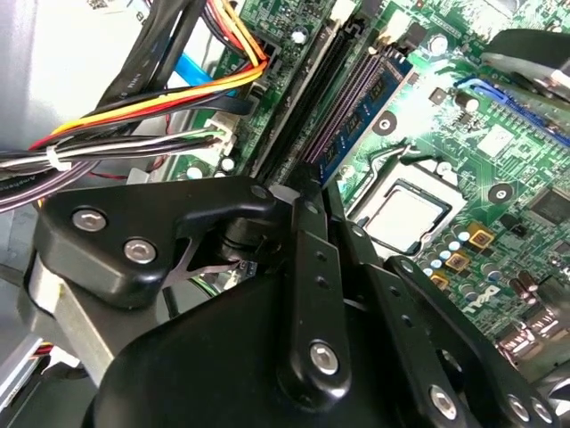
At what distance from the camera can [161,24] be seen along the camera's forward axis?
0.097 m

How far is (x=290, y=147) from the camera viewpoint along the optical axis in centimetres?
17.3

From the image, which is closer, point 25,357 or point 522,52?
point 522,52

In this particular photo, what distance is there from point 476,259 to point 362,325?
14.9cm

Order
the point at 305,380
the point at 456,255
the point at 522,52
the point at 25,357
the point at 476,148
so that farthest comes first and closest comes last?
1. the point at 456,255
2. the point at 476,148
3. the point at 25,357
4. the point at 522,52
5. the point at 305,380

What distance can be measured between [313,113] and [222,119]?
43 millimetres

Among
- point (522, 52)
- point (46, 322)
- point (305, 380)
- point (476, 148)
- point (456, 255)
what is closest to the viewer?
point (305, 380)

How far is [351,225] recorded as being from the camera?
0.133 m

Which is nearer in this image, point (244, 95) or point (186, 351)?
point (186, 351)

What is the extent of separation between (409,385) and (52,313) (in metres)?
0.078

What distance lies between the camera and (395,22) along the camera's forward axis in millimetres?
130

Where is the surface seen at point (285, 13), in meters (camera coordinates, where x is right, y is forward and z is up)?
(0.001, 0.146, 0.082)

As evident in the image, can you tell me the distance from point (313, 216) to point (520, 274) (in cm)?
16.3

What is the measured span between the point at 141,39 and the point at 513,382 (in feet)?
0.448

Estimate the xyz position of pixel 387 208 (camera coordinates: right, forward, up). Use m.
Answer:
(0.055, 0.186, 0.002)

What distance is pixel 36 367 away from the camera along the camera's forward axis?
17.7 cm

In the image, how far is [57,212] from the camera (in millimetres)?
72

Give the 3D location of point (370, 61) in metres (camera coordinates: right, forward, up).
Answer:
(0.037, 0.149, 0.064)

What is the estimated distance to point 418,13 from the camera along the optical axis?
0.471 feet

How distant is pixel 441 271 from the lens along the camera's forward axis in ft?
0.689

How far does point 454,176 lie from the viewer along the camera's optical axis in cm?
17.8

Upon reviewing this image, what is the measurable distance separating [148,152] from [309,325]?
0.092m

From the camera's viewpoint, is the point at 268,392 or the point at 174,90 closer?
the point at 268,392
